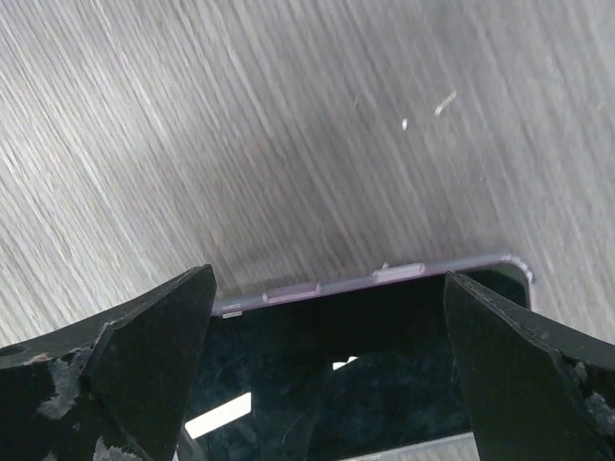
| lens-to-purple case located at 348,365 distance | 0.160m. |
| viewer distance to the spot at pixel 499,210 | 0.162m. |
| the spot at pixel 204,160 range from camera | 0.157m. |
